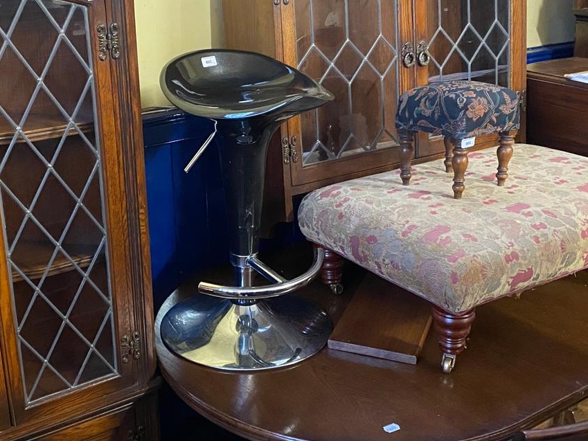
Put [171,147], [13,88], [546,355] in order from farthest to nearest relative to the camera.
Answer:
1. [171,147]
2. [546,355]
3. [13,88]

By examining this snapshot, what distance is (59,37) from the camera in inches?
52.6

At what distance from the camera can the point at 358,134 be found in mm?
1962

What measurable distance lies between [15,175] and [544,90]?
1.56 meters

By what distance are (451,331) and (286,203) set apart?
1.73 feet

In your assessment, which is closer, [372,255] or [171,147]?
[372,255]

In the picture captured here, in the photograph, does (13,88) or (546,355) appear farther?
(546,355)

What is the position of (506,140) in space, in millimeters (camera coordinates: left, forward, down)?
(-458, 1731, -175)

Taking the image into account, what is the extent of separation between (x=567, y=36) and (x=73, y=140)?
2.01 metres

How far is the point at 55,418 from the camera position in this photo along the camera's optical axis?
1.54m

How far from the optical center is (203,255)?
2110 mm

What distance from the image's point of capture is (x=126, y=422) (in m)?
1.65

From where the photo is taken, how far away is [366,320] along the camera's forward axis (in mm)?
1663

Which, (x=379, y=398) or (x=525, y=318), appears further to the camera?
(x=525, y=318)

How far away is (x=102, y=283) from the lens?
5.01 feet

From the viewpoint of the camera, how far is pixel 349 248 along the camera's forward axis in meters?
1.70

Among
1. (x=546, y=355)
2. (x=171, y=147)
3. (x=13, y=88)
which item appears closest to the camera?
(x=13, y=88)

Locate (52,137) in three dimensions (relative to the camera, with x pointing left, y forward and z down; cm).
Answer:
(44, 139, -15)

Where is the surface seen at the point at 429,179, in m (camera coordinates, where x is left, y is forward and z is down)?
(-0.31, 1.84, -0.10)

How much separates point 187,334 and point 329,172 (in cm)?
54

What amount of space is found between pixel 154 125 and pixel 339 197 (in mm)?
502

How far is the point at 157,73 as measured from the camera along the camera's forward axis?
190 centimetres

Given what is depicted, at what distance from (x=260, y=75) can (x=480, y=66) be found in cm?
80
